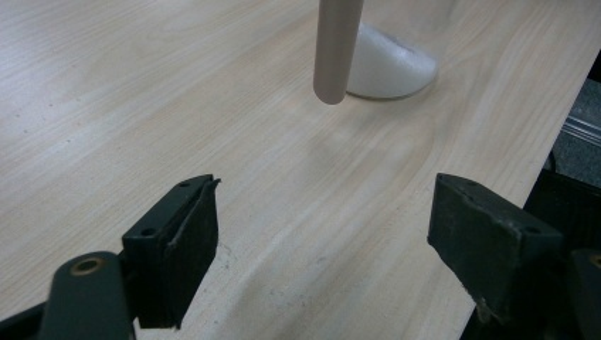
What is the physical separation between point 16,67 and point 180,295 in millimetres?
230

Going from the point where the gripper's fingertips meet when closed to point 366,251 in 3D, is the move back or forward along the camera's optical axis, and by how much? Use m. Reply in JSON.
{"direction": "forward", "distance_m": 0.020}

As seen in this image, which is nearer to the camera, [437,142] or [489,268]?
[489,268]

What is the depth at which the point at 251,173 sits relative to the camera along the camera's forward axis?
15.6cm

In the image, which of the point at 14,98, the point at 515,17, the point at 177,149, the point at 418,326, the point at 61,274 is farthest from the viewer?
the point at 515,17

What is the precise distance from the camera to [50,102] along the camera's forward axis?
18.5 cm

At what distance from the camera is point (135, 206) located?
5.74 inches

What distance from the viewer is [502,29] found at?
0.233 m

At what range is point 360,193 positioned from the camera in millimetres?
150

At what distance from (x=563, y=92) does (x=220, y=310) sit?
23.4 centimetres

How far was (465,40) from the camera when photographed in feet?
0.734

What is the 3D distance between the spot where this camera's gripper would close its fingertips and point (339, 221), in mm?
34

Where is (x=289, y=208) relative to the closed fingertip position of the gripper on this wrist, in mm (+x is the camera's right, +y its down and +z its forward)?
(-15, 11, 32)

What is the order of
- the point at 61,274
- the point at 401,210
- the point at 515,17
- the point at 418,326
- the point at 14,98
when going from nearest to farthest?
the point at 61,274, the point at 418,326, the point at 401,210, the point at 14,98, the point at 515,17

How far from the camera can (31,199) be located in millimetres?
148

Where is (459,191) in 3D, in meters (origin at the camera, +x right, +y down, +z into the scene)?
(0.043, 0.006, 0.083)

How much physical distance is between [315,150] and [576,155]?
1132 mm

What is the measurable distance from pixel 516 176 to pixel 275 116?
0.432 feet

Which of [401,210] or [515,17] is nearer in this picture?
[401,210]

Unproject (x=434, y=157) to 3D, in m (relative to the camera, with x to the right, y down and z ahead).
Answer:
(0.071, -0.007, 0.163)

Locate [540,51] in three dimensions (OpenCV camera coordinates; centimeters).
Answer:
(17.0, -8.4, 21.7)

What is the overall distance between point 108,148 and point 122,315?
0.142m

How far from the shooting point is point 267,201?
147 millimetres

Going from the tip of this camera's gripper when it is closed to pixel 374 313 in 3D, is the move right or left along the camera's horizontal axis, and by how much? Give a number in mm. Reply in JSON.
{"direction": "right", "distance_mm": 19}

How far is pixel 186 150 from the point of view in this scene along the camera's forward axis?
0.164 metres

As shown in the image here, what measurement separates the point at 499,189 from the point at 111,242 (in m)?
0.185

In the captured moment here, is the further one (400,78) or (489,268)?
(400,78)
